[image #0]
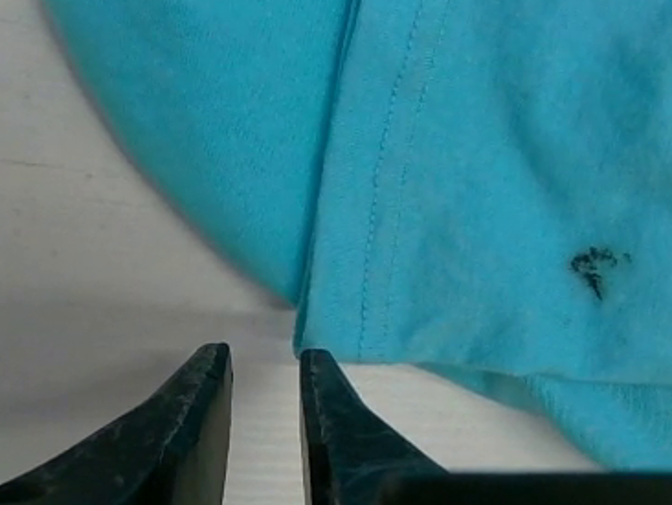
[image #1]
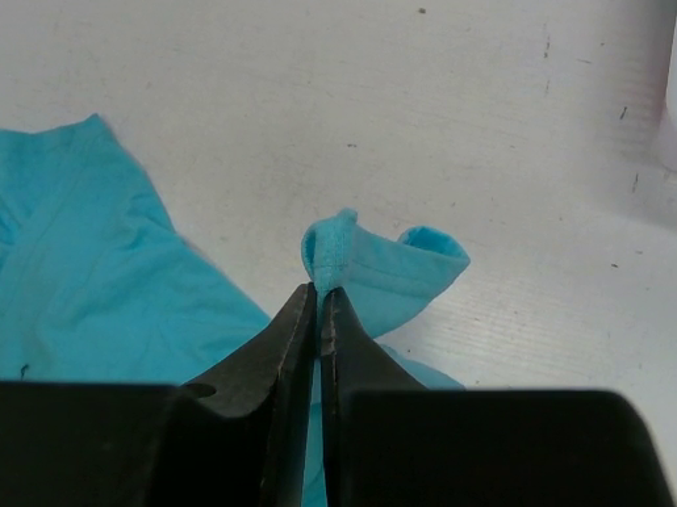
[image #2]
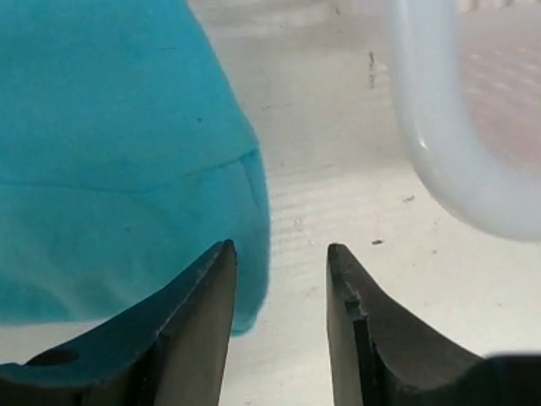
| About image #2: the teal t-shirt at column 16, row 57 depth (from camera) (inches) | 6 |
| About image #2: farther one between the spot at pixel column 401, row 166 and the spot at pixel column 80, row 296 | spot at pixel column 401, row 166 |
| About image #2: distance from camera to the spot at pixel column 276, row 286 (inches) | 9 |
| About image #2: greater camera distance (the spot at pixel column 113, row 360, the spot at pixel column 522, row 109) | spot at pixel column 522, row 109 |
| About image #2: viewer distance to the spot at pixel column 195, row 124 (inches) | 7 |
